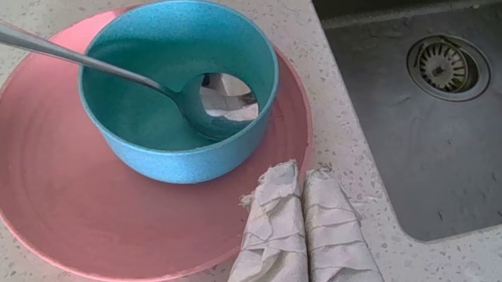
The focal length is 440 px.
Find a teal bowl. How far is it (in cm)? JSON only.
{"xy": [178, 39], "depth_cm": 29.7}
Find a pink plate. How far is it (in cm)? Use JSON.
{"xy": [120, 226], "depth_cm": 26.4}
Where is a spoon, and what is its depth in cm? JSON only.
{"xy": [216, 102], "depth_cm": 27.3}
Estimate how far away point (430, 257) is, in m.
0.28
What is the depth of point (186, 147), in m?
0.28
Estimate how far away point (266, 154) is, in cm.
28.2
